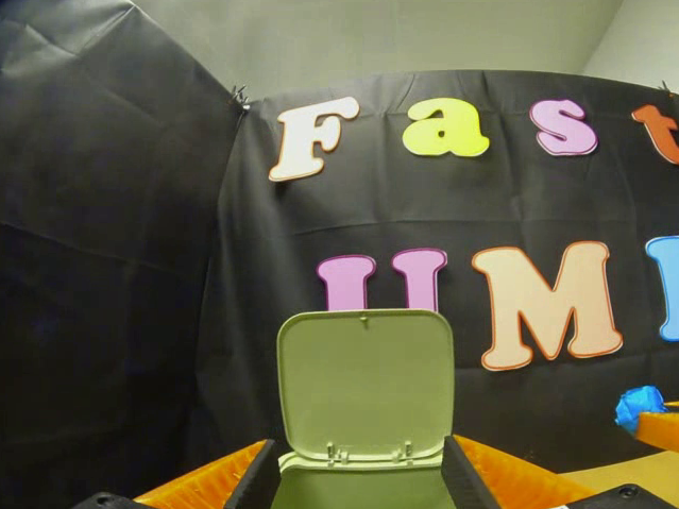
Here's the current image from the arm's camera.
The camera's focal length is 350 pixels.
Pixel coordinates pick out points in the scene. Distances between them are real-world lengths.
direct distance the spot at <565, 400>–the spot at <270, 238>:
0.852 m.
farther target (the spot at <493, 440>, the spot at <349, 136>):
The spot at <349, 136>.
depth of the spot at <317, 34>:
1.698 m.
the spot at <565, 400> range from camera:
0.551 m.
